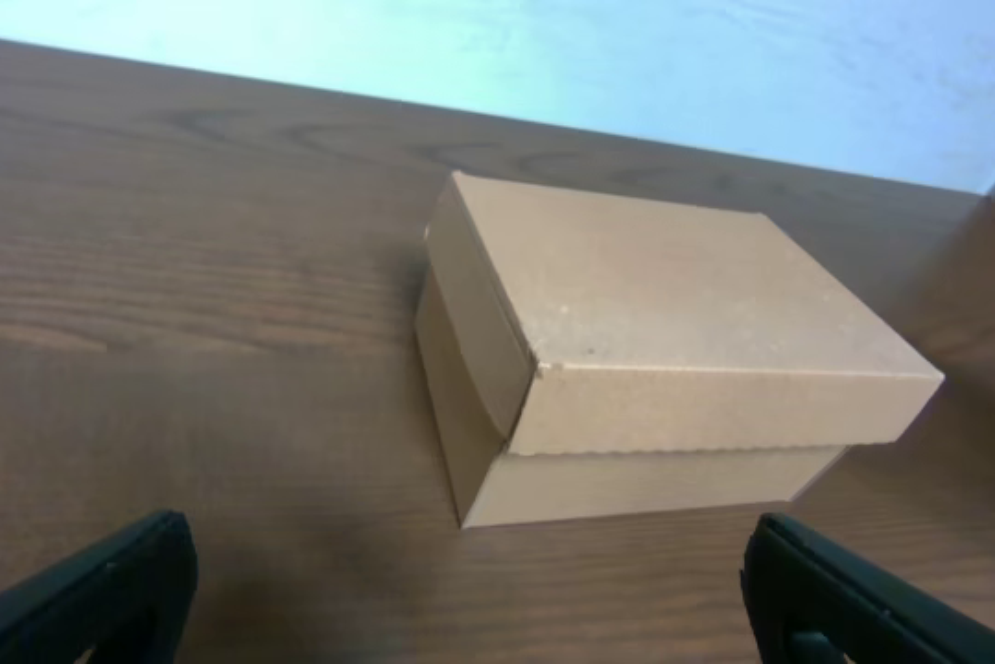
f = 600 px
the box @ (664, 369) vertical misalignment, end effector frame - 0.030m down.
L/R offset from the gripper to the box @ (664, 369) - 0.070m to the right.
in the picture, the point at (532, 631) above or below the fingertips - Below.
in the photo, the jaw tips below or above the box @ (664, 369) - Below.
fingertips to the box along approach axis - 0.110m.
